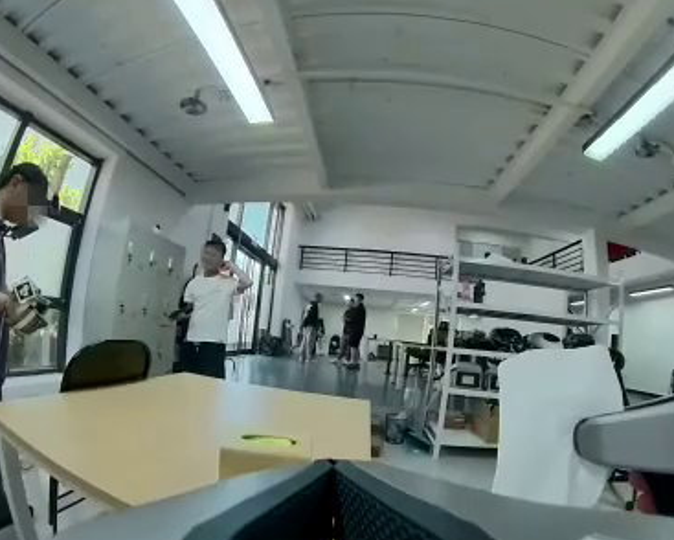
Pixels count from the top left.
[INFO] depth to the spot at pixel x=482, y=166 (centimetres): 265.5
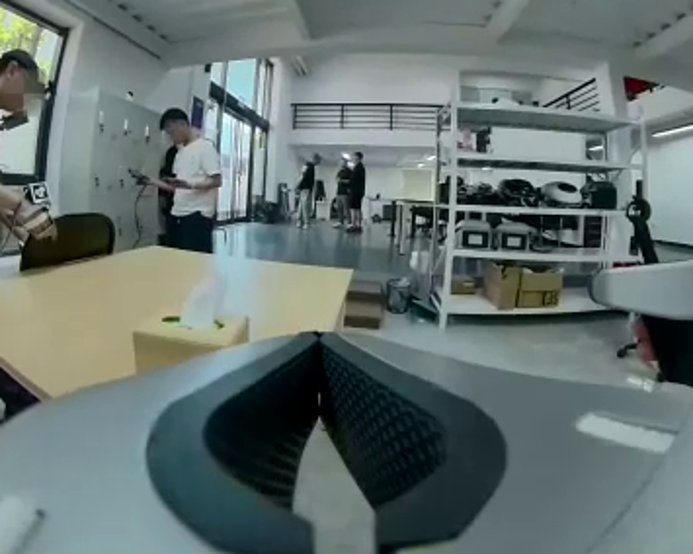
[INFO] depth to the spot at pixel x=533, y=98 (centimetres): 480.1
